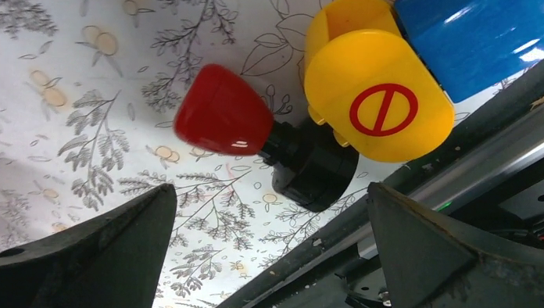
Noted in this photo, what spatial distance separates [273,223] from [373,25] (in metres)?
0.158

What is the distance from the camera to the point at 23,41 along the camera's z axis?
148mm

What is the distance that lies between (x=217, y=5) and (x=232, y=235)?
0.540 ft

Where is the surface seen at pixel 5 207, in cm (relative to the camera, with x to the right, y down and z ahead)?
(-19.2, 3.9, 24.2)

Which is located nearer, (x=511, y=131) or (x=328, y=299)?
(x=511, y=131)

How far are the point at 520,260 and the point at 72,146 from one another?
8.19 inches

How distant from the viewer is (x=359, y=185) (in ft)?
0.650

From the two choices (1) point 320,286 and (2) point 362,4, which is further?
(1) point 320,286

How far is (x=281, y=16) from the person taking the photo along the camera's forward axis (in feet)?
0.432

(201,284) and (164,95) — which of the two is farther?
(201,284)

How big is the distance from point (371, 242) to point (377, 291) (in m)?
0.054

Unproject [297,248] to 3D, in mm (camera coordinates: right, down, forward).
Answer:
(21, 79, 283)

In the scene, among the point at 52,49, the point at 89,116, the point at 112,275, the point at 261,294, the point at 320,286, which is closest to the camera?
the point at 112,275

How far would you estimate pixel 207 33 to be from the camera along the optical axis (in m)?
0.139

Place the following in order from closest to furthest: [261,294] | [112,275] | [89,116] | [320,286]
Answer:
[112,275]
[89,116]
[320,286]
[261,294]

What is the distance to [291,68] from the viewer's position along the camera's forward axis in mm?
147

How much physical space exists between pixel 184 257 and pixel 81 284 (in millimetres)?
205

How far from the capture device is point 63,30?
0.143 m

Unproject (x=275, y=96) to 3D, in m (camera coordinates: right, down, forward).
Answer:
(0.002, -0.027, 0.158)

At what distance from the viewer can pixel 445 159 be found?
0.202 metres

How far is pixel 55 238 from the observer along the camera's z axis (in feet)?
0.290

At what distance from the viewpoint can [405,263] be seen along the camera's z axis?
108mm
